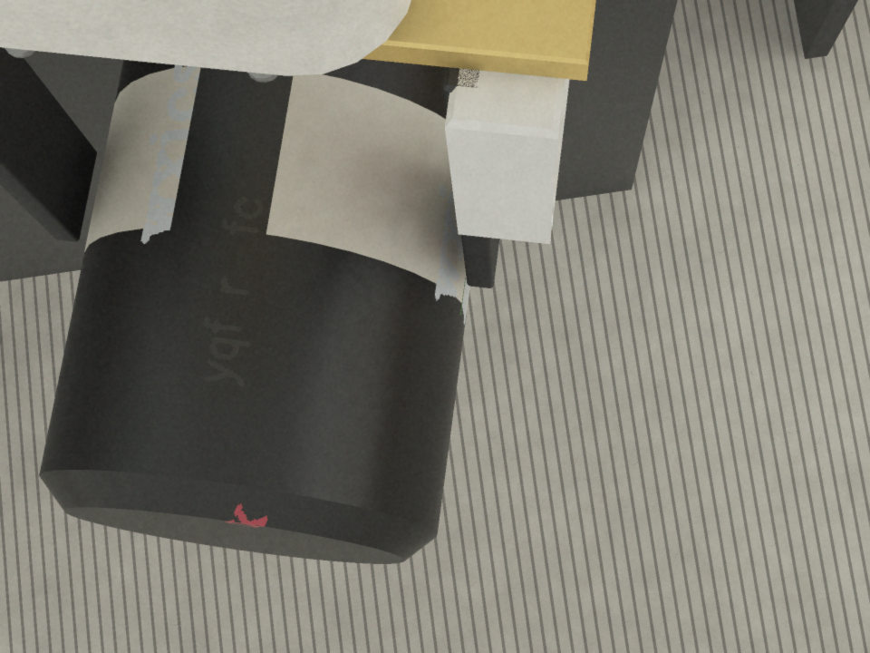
How far into the scene is the point at <470, 314>, counting from the camera? Give it in inches. Reply in plain English. The point at <470, 314> sits 48.0 inches from the camera.
How far into the scene is the point at <171, 320>, counting from the camera? Give it in inches. Reply in plain English. The point at <171, 320> sits 10.1 inches from the camera.
How far into the scene is the point at <498, 164>, counting from the camera? Give it in inches. Reply in plain English. The point at <498, 164> sits 8.0 inches from the camera.
How far into the scene is the point at <443, 288>, counting from the camera? Give it in inches. Reply in plain English. The point at <443, 288> sits 11.0 inches from the camera.
How far into the scene is the point at <402, 426>, counting from the camera? Give it in inches. Reply in plain English. The point at <402, 426> sits 10.5 inches from the camera.
